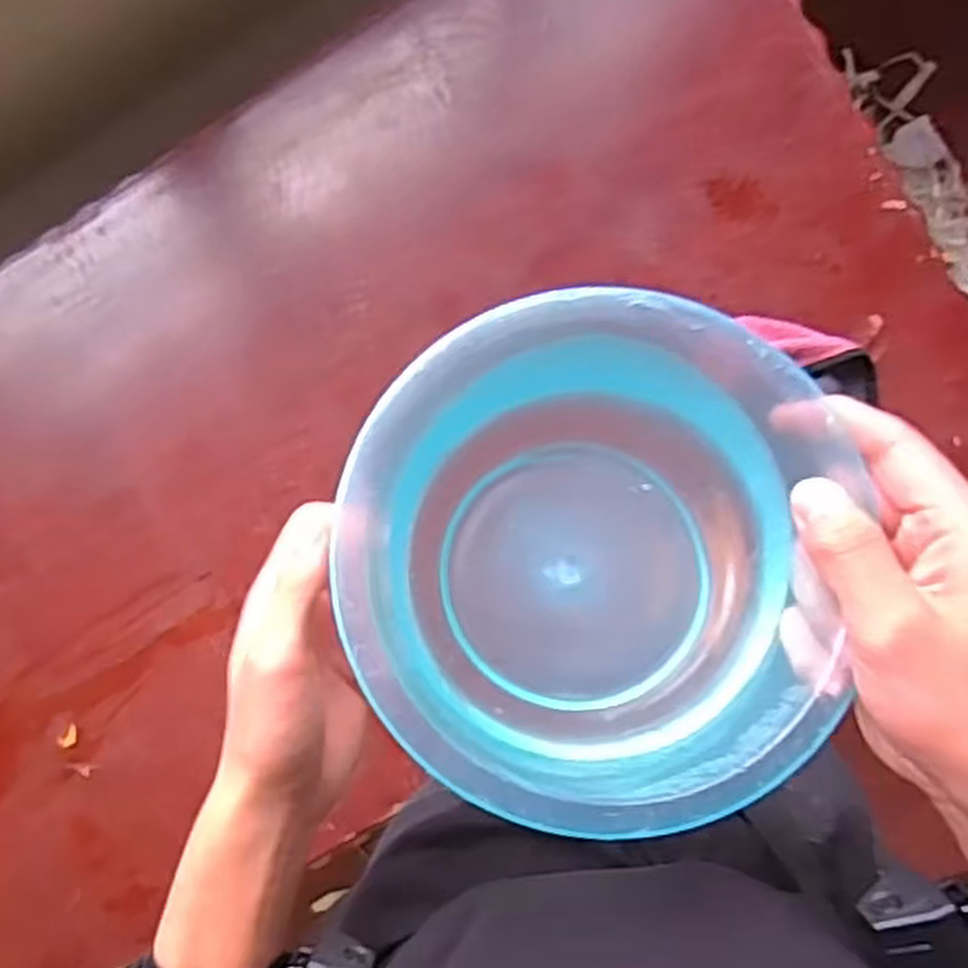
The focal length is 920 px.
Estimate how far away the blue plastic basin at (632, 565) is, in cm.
36.7
